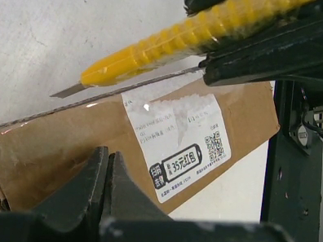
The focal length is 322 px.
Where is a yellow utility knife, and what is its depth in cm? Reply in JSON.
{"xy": [219, 19], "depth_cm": 9.3}
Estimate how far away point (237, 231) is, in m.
0.033
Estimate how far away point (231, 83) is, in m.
0.105
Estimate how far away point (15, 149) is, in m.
0.127
